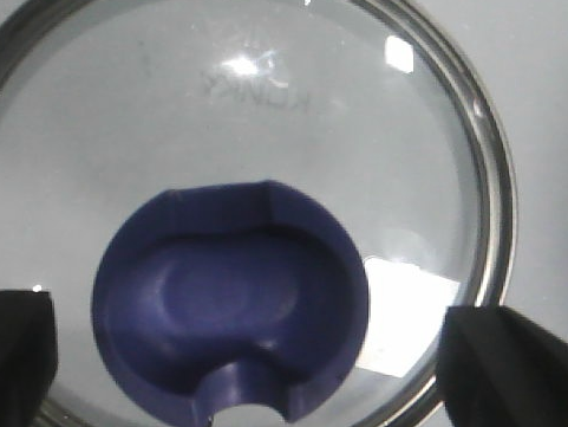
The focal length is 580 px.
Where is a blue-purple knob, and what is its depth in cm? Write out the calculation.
Pixel: (227, 302)
Edges: (93, 324), (367, 289)
Size in pixels = sqrt((367 - 93)**2 + (324 - 289)**2) = 276 px
Actual size ~ 6.0 cm
Distance = focal length * actual size / size in pixels = 580 * 6.0 / 276 = 12.6 cm
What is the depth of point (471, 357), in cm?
9.0
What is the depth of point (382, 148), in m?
0.178
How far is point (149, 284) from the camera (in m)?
0.130
